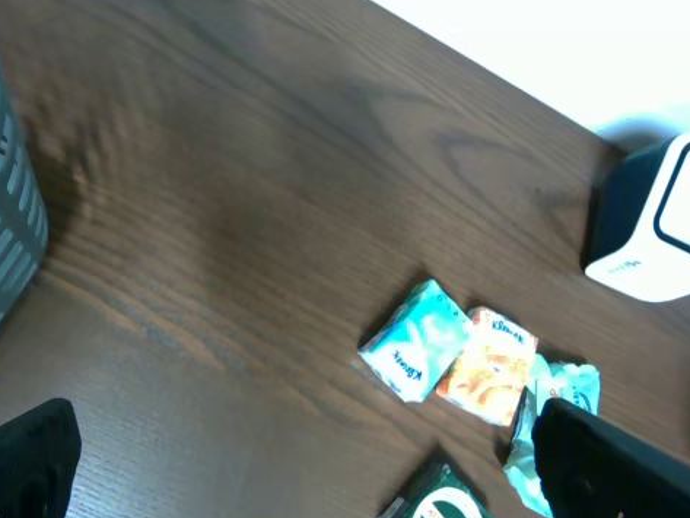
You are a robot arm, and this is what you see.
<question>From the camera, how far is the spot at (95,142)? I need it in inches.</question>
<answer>Depth: 12.7in.</answer>
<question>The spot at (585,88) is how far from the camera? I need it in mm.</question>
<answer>Close to 451mm.</answer>
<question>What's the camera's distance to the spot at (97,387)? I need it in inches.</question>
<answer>The camera is 11.4in from the spot at (97,387).</answer>
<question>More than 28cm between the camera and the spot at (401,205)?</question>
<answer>yes</answer>
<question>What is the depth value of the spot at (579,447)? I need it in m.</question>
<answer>That's 0.080m.</answer>
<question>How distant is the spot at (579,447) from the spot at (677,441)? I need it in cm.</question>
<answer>It's about 45.4cm.</answer>
